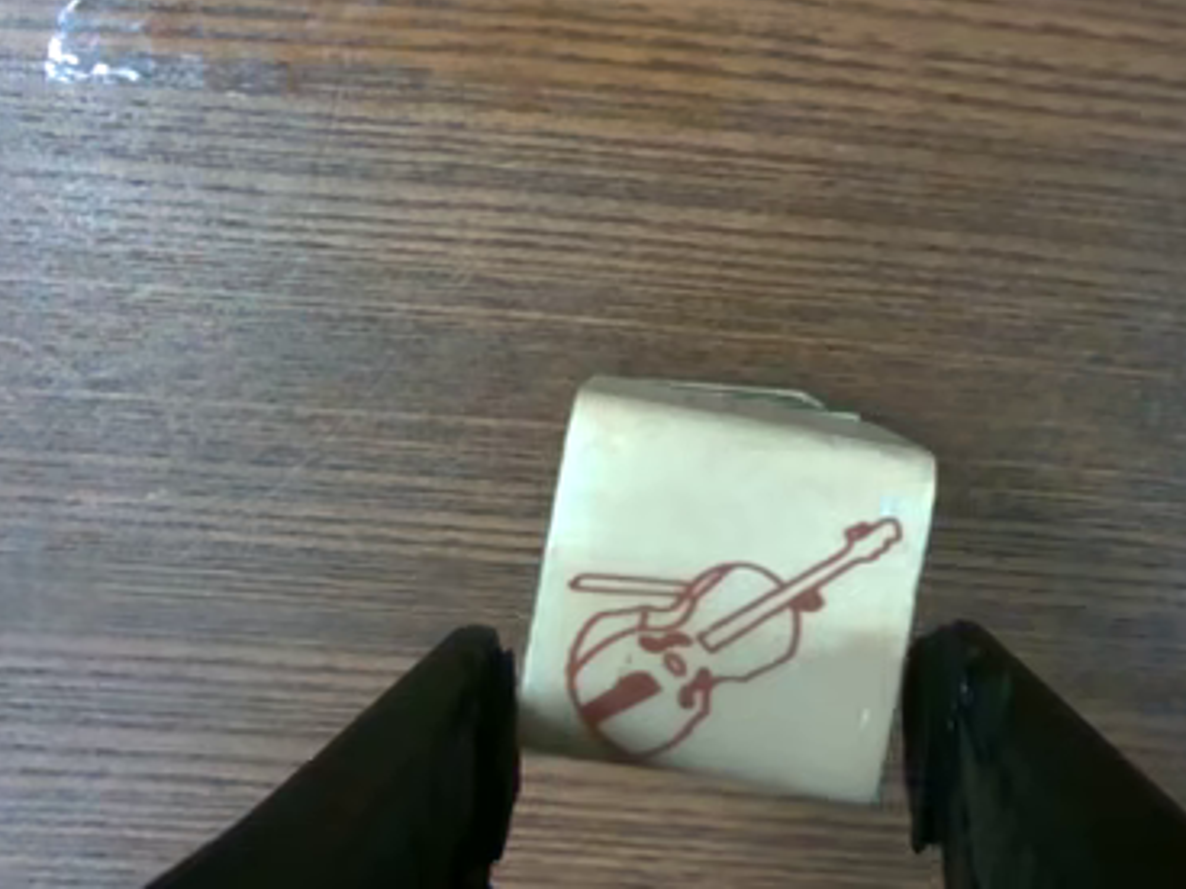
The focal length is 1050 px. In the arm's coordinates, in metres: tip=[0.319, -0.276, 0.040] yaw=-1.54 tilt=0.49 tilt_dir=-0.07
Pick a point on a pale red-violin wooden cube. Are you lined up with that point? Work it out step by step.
Pale red-violin wooden cube: pixel (726, 597)
Spot straight below the gripper: (716, 681)
Offset right in the picture ≈ 0.000 m
Offset up in the picture ≈ 0.009 m
Picture right, in the arm's axes = (cos(yaw), sin(yaw)) = (cos(-1.54), sin(-1.54)) = (0.031, -1.000)
Picture up, in the arm's axes = (-sin(yaw), cos(yaw)) = (1.000, 0.031)
Move = offset right × picture right + offset up × picture up = 0.000 × (0.031, -1.000) + 0.009 × (1.000, 0.031) = (0.009, 0.000) m
New position = tip + move = (0.319, -0.276) + (0.009, 0.000) = (0.328, -0.276) m
Distance to move = √(0.009² + 0.000²) = 0.009 m
Lined up (within 0.02 m)? 0.009 < 0.02, so yes
